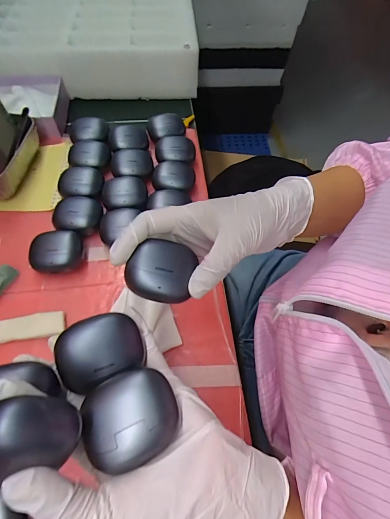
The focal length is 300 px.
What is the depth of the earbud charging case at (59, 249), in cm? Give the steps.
Edge pixels: (28, 252), (83, 252)
Real size ≈ 6.2 cm
Size in pixels = 83 − 28 = 55 px
Distance from the camera = focal length × real size / size in pixels = 300 × 6.2 / 55 = 33.8 cm
